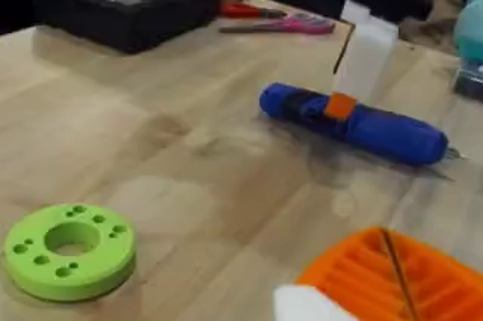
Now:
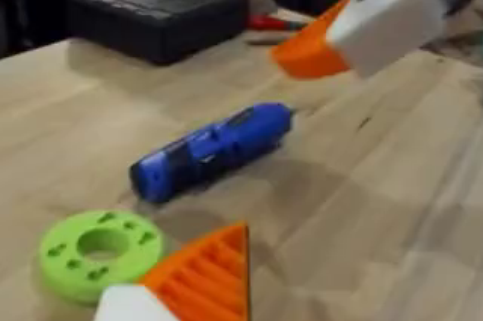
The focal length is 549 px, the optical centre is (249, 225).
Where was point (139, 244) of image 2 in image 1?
[109, 238]
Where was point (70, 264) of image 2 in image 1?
[37, 260]
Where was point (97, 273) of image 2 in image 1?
[66, 269]
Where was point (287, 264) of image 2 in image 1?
[261, 255]
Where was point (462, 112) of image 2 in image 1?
[433, 100]
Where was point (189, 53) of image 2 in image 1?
[159, 41]
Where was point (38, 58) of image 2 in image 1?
[2, 45]
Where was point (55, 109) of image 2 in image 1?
[20, 99]
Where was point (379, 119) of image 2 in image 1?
hidden
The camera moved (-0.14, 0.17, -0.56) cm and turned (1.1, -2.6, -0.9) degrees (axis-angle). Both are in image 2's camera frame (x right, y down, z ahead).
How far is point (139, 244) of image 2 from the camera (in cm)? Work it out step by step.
Same point in image 1: (109, 238)
Lens distortion: small
With the camera's turn undone = (109, 238) rotated by (-1.1, 2.6, 0.9) degrees = (135, 246)
Disparity in x = 135 - 139 = -4 px, too small to triangulate
Depth: about 40.3 cm
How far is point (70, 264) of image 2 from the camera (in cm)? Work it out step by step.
Same point in image 1: (37, 260)
Lens distortion: small
With the camera's turn undone = (37, 260) rotated by (-1.1, 2.6, 0.9) degrees = (64, 267)
Disparity in x = 64 - 70 = -6 px, too small to triangulate
Depth: about 38.1 cm
